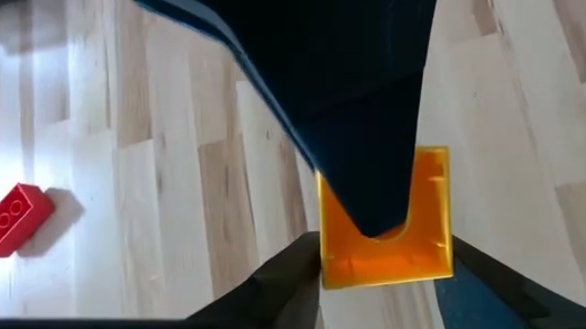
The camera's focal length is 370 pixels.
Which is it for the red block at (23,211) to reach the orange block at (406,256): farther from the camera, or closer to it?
closer
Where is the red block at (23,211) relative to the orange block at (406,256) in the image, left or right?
left
